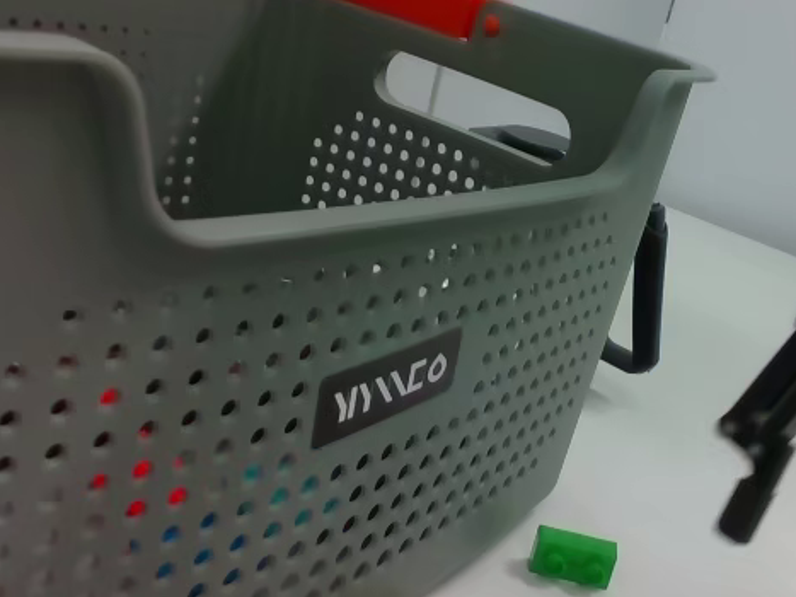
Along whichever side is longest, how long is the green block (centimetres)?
about 3.2 cm
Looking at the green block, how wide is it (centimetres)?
about 1.8 cm
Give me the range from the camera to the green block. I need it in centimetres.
about 39.6 cm
